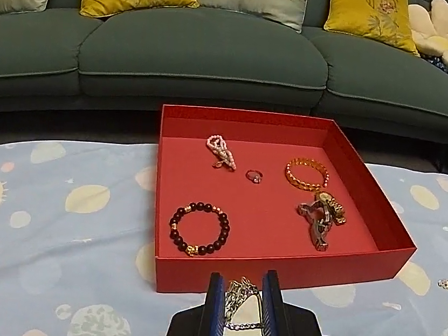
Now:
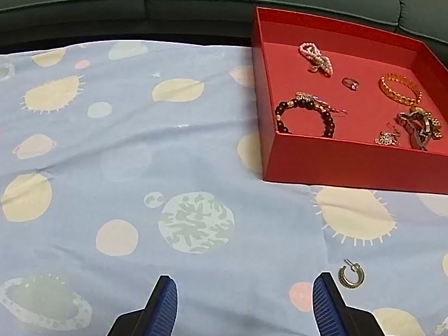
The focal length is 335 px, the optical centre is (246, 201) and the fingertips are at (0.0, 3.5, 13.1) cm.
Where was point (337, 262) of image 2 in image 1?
out of view
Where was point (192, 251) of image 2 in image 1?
out of view
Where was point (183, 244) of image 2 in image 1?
out of view
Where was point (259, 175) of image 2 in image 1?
[153, 285]
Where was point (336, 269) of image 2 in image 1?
out of view
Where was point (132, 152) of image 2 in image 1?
[44, 266]
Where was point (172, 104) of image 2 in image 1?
[80, 215]
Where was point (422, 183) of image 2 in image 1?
[312, 280]
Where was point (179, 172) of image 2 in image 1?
[84, 285]
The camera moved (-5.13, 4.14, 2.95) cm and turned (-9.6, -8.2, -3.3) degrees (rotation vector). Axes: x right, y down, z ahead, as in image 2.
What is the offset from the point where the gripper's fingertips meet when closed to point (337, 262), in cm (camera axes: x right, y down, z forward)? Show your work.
In image 1: out of view, so can't triangulate
Depth ≈ 21.7 cm
Right of the camera ≈ 6.1 cm
Down from the camera ≈ 4.1 cm
From the fingertips = (right, down, depth) - fingertips = (6.1, 4.1, 21.7) - (0.0, 3.5, 13.1) = (6.1, 0.6, 8.6) cm
Is that point where the fingertips would close? no
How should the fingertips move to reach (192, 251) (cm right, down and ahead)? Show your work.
In image 1: out of view, so can't triangulate
Depth ≈ 21.2 cm
Right of the camera = (x - centre x) × depth / focal length = (192 - 246) × 21.2 / 335 = -3.4 cm
Down from the camera = (y - centre y) × depth / focal length = (251 - 201) × 21.2 / 335 = 3.2 cm
From the fingertips = (right, down, depth) - fingertips = (-3.4, 3.2, 21.2) - (0.0, 3.5, 13.1) = (-3.4, -0.3, 8.1) cm
Is that point where the fingertips would close? no
